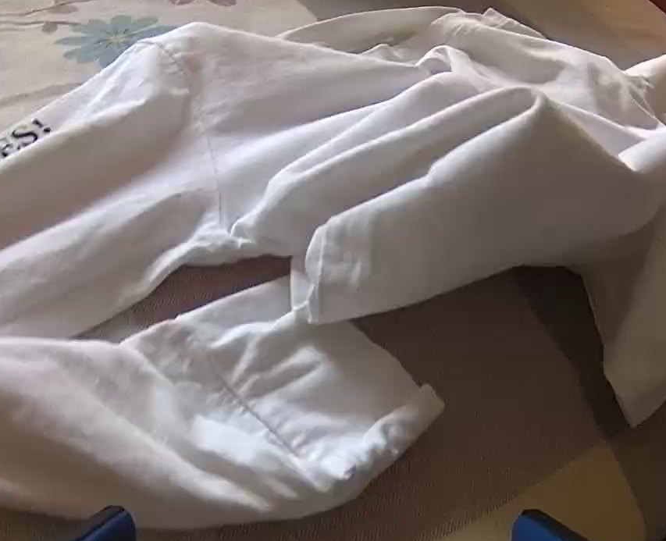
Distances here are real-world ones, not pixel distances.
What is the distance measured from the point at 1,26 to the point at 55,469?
12.07 inches

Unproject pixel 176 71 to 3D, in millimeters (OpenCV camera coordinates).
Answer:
(-79, -105, 282)

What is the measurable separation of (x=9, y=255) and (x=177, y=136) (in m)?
0.102

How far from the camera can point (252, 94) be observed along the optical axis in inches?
11.49

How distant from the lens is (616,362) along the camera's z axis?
0.228 metres

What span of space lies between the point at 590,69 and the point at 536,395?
0.789ft

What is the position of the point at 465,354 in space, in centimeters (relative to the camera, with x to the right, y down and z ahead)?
(5.5, 3.4, 23.7)

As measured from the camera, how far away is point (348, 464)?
17.4 centimetres

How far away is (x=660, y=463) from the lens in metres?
0.235

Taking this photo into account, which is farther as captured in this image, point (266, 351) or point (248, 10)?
point (248, 10)

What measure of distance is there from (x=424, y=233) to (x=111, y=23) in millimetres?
269

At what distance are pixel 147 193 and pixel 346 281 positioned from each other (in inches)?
3.85

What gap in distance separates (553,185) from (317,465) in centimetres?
11.7

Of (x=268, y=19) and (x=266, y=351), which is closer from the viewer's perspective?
(x=266, y=351)

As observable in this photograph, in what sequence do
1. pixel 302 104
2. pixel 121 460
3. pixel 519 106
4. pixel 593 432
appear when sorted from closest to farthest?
pixel 121 460 → pixel 519 106 → pixel 593 432 → pixel 302 104

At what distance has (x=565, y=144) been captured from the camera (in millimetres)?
172

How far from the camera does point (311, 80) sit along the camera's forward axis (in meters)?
0.307

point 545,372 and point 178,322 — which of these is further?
point 545,372

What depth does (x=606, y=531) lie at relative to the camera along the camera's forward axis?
206 mm

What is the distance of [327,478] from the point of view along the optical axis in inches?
6.59

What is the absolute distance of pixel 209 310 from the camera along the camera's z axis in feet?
0.708

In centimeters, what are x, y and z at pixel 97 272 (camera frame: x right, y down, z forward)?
(-8.9, -0.1, 21.1)

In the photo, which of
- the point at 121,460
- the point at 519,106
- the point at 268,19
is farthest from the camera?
the point at 268,19
